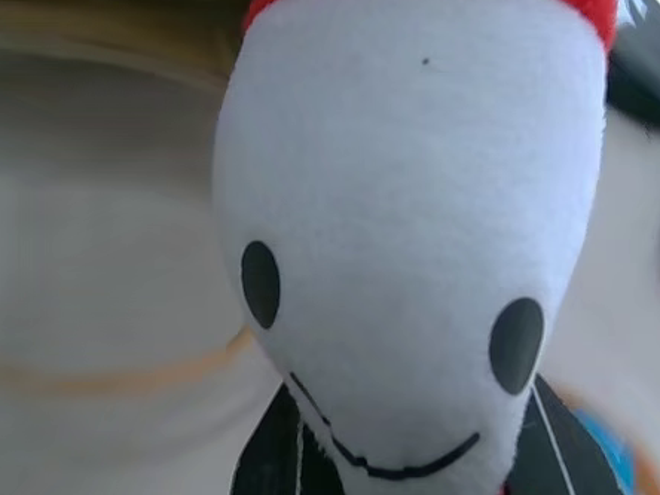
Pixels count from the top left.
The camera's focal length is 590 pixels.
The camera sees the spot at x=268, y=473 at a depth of 2.5in.
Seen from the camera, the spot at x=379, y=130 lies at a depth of 2.1in.
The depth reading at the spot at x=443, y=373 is 2.0in.
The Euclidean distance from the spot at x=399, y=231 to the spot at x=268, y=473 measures 1.2in.
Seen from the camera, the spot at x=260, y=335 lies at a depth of 2.4in.
